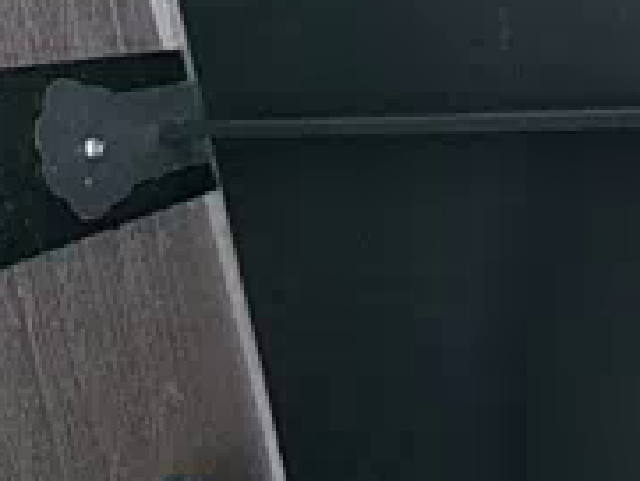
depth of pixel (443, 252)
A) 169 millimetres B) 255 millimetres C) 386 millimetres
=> C
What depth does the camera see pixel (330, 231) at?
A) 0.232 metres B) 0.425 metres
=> B
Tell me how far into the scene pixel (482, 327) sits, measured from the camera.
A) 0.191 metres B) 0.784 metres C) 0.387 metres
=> C
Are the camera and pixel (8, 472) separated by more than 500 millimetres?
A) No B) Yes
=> A
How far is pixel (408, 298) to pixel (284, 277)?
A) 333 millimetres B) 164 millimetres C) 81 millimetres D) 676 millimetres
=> C
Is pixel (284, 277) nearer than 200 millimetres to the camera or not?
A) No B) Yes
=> A
